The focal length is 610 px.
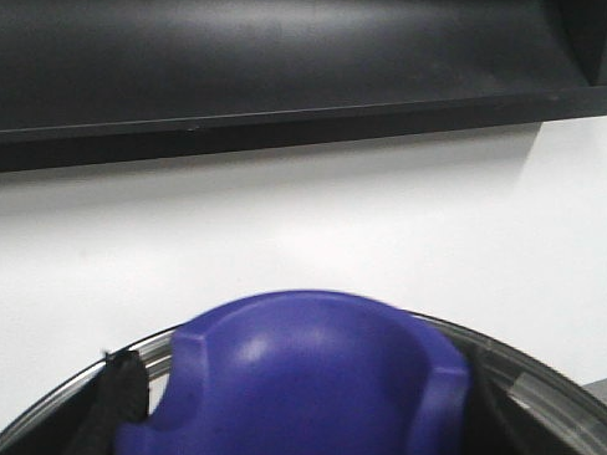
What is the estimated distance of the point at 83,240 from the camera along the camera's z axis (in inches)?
15.81

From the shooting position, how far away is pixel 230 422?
98mm

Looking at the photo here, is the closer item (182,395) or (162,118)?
(182,395)

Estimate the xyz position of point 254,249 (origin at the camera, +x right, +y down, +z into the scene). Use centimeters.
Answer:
(-3.7, 1.6, 45.3)

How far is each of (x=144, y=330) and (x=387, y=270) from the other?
199mm

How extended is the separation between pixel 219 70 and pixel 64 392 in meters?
0.22

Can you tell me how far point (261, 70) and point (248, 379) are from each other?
11.29 inches

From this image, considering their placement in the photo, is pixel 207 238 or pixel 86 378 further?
pixel 207 238

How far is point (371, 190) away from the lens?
0.48 m

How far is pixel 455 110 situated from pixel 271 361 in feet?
1.09

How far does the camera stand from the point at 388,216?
1.605 feet

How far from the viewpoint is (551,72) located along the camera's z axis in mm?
446

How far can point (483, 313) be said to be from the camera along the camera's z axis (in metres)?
0.56

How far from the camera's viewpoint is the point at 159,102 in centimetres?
33.6

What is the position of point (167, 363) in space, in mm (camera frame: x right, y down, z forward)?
(-32, 32, 145)

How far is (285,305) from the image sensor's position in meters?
0.11

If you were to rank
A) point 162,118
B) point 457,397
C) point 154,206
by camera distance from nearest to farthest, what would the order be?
point 457,397, point 162,118, point 154,206

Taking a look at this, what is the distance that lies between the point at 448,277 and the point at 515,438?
466mm

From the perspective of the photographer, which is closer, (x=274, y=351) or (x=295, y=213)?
(x=274, y=351)

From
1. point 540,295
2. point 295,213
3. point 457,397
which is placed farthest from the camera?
point 540,295

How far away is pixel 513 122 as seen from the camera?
17.13 inches

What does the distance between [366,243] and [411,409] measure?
392 mm

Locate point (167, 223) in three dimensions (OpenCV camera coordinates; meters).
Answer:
(-0.094, -0.003, 0.420)
